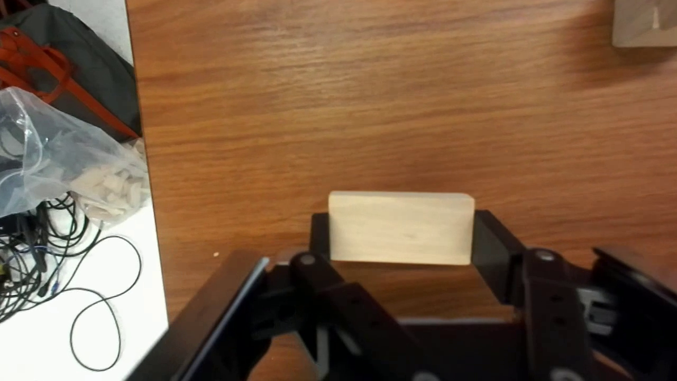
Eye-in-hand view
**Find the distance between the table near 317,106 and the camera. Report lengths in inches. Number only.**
7.7

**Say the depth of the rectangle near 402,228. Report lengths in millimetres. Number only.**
169

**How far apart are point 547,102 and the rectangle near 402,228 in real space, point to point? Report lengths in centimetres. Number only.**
9.0

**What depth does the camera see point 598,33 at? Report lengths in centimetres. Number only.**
17.4

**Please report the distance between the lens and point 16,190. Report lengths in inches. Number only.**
26.7

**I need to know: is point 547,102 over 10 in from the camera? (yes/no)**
no

